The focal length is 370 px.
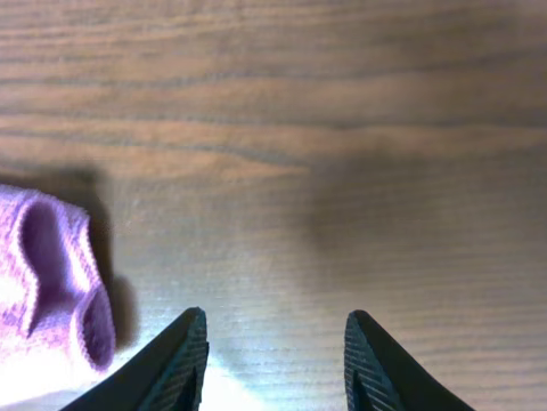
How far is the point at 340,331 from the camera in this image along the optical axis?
0.557ft

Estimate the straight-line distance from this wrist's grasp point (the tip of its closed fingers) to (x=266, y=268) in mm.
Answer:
81

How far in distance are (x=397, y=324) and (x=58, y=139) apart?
0.19 metres

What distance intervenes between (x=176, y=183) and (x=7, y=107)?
0.338ft

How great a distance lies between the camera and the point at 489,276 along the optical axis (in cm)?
16.9

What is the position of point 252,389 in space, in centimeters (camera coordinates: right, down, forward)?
(-1.0, 8.4, 16.9)

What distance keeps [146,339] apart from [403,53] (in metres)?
0.19

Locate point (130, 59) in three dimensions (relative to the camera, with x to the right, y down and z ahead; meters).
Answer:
(-0.076, -0.077, 0.195)

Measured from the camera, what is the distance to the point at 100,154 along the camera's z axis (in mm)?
189

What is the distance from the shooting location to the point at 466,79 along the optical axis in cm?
18.2

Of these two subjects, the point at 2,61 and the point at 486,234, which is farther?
the point at 2,61

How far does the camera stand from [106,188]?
0.19 metres

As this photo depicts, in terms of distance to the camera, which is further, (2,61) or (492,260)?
(2,61)

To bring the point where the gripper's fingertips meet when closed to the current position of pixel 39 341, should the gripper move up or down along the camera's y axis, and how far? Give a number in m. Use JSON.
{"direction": "down", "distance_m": 0.023}

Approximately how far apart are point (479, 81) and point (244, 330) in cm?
16.6

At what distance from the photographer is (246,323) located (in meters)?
0.17

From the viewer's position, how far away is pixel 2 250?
15.7cm

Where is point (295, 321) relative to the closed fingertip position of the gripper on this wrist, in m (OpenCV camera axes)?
(0.010, 0.019, 0.077)

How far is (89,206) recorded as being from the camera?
0.18m

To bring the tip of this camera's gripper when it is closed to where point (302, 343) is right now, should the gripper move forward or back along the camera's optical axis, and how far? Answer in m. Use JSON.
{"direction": "forward", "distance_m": 0.075}

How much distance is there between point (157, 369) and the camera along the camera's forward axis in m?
0.06

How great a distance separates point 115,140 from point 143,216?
0.04 metres

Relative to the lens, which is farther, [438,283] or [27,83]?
[27,83]

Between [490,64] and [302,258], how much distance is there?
134 millimetres

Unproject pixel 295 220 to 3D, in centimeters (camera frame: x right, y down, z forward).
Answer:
(1.1, 0.7, 17.8)
